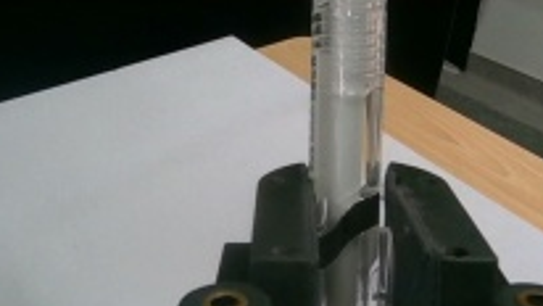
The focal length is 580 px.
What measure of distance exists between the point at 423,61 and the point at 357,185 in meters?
1.302

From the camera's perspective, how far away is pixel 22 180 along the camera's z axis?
1.281 feet

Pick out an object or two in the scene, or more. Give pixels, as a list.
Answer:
- transparent barrel (346,193)

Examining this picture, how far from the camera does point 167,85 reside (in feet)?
1.628

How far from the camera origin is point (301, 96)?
48.5 cm

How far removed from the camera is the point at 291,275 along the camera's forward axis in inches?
3.02

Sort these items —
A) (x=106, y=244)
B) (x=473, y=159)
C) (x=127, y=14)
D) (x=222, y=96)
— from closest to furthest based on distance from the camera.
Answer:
(x=106, y=244) → (x=473, y=159) → (x=222, y=96) → (x=127, y=14)

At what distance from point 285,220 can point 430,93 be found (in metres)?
1.374

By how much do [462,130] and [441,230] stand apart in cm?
42.0

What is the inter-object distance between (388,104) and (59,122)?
0.905 ft

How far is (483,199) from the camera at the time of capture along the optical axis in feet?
1.218

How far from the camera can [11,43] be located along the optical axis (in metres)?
0.692

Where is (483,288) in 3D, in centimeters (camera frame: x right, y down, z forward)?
(2.8, 1.8, 7.4)

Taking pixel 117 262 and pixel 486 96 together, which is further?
pixel 486 96

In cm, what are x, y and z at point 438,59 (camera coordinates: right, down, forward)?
(39.6, -22.0, 134.5)

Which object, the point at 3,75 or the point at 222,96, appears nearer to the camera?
the point at 222,96

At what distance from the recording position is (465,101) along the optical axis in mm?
1860

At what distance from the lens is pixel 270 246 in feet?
0.263
